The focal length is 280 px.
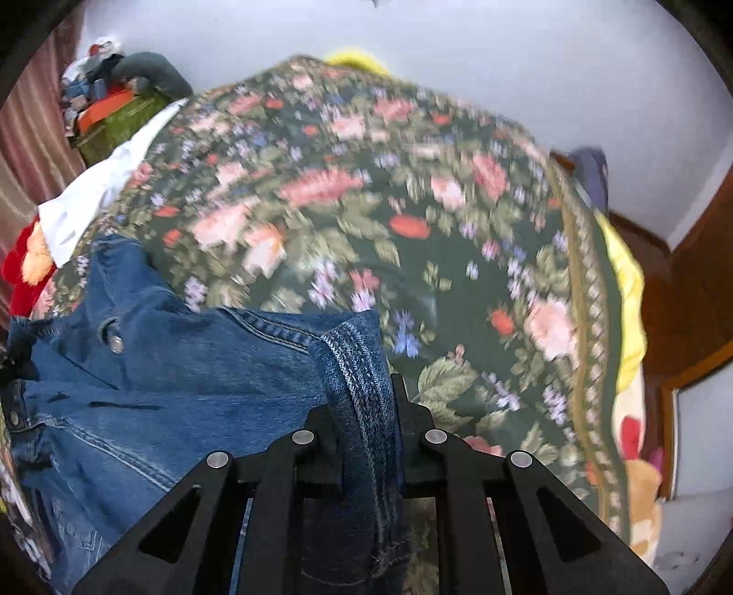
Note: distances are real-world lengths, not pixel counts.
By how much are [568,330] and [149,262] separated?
1.168ft

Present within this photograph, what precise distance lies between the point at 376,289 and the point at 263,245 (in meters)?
0.076

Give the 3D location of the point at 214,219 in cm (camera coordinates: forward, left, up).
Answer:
(18.5, 12.0, 6.8)

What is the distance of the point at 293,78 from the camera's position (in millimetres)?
353

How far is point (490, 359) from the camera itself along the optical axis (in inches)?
6.05

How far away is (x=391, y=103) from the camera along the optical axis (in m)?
0.357

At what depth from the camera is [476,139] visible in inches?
11.15

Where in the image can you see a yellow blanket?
[628, 293]

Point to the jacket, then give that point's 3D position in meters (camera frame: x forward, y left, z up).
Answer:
[151,389], at (0.118, 0.122, -0.045)

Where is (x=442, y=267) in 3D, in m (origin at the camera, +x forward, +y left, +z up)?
(0.172, -0.046, 0.026)

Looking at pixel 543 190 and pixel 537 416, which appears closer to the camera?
pixel 537 416

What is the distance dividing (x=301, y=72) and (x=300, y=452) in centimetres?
55.1

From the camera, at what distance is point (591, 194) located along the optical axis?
849 mm

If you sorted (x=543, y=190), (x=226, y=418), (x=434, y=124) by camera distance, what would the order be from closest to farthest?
(x=226, y=418) < (x=543, y=190) < (x=434, y=124)

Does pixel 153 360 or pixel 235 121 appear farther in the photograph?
pixel 235 121

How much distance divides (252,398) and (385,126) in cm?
38.6

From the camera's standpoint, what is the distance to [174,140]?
1.082 ft

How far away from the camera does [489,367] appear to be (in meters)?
0.150

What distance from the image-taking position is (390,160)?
22.2 centimetres
